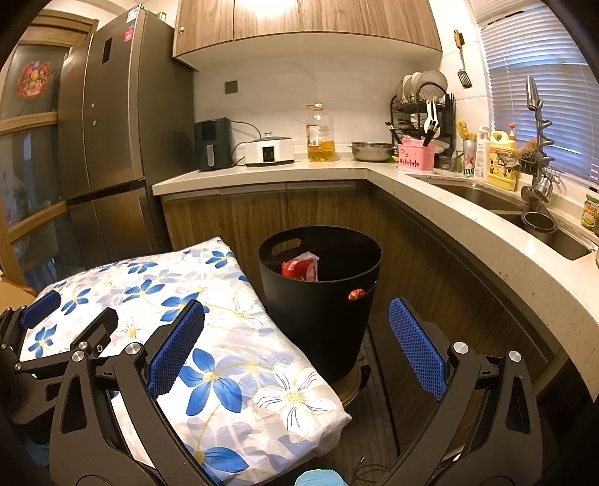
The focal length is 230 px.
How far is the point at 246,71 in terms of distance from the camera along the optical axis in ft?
3.800

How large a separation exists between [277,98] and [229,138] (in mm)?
410

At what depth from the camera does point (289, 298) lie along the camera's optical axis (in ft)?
1.077

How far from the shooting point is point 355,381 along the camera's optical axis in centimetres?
49.0

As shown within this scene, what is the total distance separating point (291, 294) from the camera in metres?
0.324

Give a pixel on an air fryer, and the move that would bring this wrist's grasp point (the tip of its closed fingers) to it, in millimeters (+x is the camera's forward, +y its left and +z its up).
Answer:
(213, 144), offset (1002, 463, 556)

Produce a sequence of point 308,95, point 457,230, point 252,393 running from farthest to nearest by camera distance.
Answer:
point 308,95, point 457,230, point 252,393

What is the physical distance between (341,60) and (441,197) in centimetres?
128.1

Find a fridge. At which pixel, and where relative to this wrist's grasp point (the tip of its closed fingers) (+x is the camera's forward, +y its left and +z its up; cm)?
(119, 131), offset (55.2, 76.8, 50.1)

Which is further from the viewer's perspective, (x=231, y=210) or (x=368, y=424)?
(x=231, y=210)

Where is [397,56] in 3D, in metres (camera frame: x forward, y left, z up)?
(0.986, -0.638, 1.151)

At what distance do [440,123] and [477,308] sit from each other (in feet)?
3.395

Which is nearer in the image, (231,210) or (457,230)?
(457,230)

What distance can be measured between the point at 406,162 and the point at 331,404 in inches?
34.47

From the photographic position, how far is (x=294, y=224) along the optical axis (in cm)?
98.4

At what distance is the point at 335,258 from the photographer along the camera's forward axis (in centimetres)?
51.1

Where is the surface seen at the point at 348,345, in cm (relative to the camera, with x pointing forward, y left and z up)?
(39.0, -9.9, -20.4)

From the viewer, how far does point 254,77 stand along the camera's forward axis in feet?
3.872

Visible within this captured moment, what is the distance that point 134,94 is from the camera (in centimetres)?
65.5

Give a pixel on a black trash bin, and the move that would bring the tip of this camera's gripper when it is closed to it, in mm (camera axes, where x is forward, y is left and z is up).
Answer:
(321, 299), offset (185, -35, -51)

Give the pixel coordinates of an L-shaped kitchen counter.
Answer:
(431, 187)
